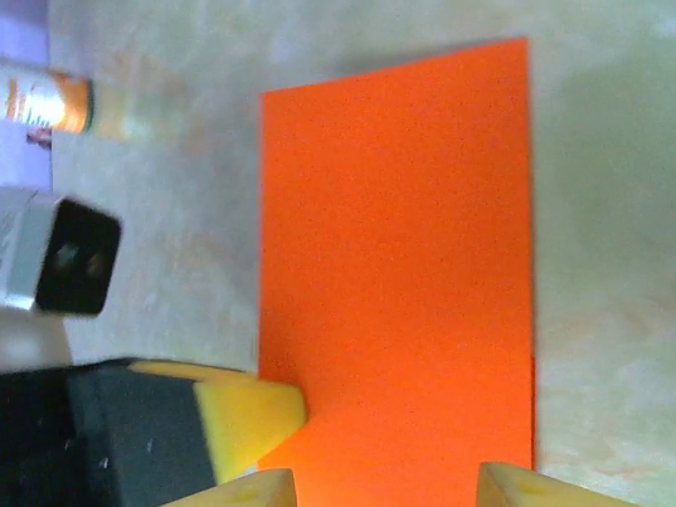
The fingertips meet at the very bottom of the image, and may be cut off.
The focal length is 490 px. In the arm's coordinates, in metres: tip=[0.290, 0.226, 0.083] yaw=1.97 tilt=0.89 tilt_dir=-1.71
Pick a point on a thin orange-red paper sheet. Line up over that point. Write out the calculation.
Thin orange-red paper sheet: at (397, 167)
Where the gripper would land: (573, 412)
Gap right in the image ~ -0.054 m
Gap up in the image ~ 0.080 m
Image right, in the arm's axes = (cos(yaw), sin(yaw)) = (cos(1.97), sin(1.97)) = (-0.389, 0.921)
Image up, in the arm's axes = (-sin(yaw), cos(yaw)) = (-0.921, -0.389)
Move = gap right * image right + gap up * image up = -0.054 * (-0.389, 0.921) + 0.080 * (-0.921, -0.389) = (-0.053, -0.081) m
Target = tip + move = (0.290, 0.226) + (-0.053, -0.081) = (0.237, 0.145) m
Length of the move = sqrt((-0.053)**2 + (-0.081)**2) = 0.097 m
Lined up already (within 0.02 m)? 0.097 >= 0.02, so no
